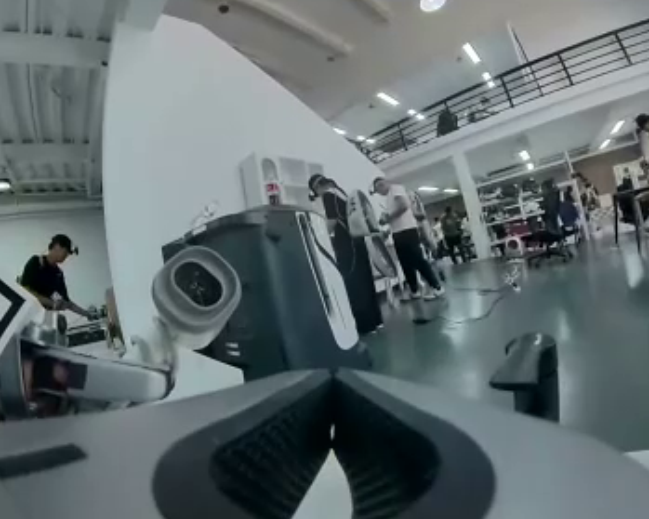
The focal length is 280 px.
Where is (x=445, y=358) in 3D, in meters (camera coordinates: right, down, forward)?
(0.705, 0.594, 1.542)

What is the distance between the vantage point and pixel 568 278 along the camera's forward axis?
225.2 cm

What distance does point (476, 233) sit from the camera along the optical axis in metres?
4.897

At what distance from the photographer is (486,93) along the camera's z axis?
4941 millimetres

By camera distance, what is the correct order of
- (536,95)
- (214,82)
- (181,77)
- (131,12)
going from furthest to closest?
(536,95) > (214,82) > (181,77) > (131,12)

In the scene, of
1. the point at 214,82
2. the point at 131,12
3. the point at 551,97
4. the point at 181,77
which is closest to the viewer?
the point at 131,12

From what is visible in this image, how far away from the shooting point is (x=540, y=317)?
1654 mm

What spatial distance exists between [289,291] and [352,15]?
263.59 inches

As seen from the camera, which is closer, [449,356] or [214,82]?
[449,356]

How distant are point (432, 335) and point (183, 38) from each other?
3783 mm

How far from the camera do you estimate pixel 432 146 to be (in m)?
5.353

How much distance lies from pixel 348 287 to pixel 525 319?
4.556 ft

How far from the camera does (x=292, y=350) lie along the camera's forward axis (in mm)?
1178

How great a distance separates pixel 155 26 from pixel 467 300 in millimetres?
3354

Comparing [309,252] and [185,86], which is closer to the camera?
[309,252]

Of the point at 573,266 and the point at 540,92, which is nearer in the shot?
the point at 573,266

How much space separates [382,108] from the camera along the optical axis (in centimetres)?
720.1

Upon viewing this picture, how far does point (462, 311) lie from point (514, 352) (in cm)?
242.5

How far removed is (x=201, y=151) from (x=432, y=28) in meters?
5.959

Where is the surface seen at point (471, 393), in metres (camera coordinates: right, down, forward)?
(0.650, 0.616, 1.119)

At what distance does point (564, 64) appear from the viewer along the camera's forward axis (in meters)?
3.311

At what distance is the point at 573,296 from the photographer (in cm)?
176.2

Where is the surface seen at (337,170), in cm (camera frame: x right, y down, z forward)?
(16.7, -118.7, 360.4)
